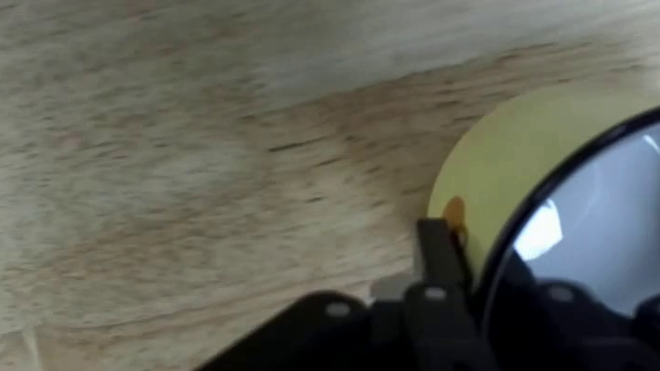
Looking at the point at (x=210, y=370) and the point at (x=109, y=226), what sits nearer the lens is the point at (x=210, y=370).
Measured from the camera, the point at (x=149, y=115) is 21.6 cm away.
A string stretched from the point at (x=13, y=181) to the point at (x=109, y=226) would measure 3.4 cm.
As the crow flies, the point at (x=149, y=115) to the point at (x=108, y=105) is 1.3 cm.
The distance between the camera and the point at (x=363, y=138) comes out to 21.5 cm.
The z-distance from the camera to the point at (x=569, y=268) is 21.1 cm.
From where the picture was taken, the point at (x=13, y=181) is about 22.3 cm away.
